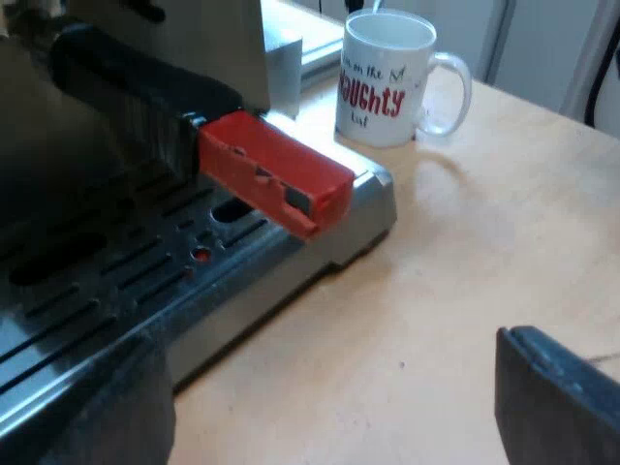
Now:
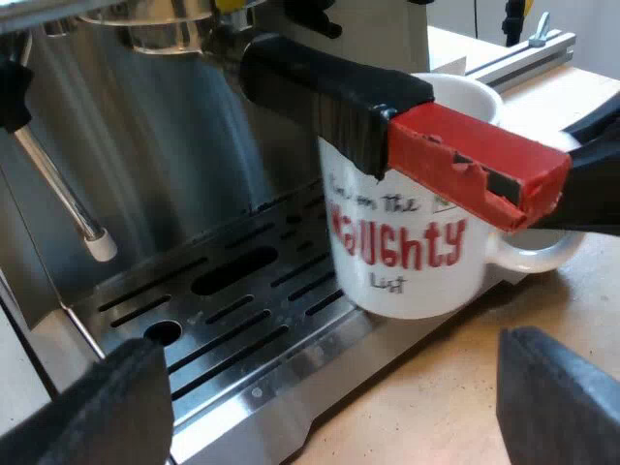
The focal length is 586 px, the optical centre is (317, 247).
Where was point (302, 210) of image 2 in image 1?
[134, 194]
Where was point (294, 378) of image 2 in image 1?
hidden
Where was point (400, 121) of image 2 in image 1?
[209, 130]
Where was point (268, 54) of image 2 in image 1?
[77, 48]
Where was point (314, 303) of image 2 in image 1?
[145, 291]
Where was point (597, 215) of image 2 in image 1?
moved
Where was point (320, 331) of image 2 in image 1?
[150, 320]
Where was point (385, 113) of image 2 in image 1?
[194, 122]
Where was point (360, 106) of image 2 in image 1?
[169, 113]
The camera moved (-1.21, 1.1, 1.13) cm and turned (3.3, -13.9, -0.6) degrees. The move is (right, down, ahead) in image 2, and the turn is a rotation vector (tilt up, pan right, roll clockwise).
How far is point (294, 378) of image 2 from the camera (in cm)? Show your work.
Match in image 1: hidden, so can't triangulate
Estimated depth ~ 27.6 cm
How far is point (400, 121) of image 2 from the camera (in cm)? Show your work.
Match in image 1: (209, 130)
Lens distortion: small
With the camera's turn undone = (209, 130) rotated by (-3.3, 13.9, 0.6) degrees = (354, 166)
Parallax in x = 354 - 400 = -46 px
Pixels from centre = 354 - 317 = 37 px
Depth = (focal length * move right - pixels from centre * move ahead) / parallax = (586 * (-1.21) - 37 * 1.13) / (-46) = (-709.06 - 41.81) / (-46) = -750.87 / (-46) = 16.3 cm
